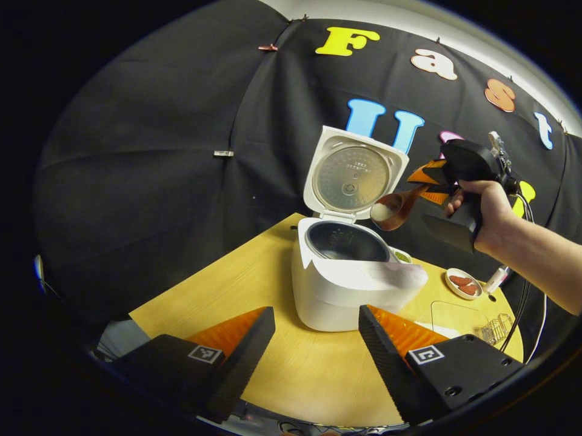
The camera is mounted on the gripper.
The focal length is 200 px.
<question>Give the 3D distance separating pixel column 323, row 268 and pixel column 277, row 83. Round it.</question>
<answer>93 cm</answer>
<question>I'd like the distance from the camera to pixel column 277, row 83. Round it.</question>
<answer>71 cm</answer>
<question>How far back is pixel column 430, row 209 relative to pixel column 323, row 268, as seen by the camera? Round it.</question>
<answer>38 cm</answer>
<question>pixel column 271, row 186 further from lens than pixel column 339, row 352</question>
<answer>yes</answer>
<question>distance from pixel column 271, row 186 to pixel column 279, row 228? Round it.</question>
<answer>26 cm</answer>
<question>Measure the straight-line distance from pixel column 430, row 209 to pixel column 339, row 352. Round it.</question>
<answer>71 cm</answer>
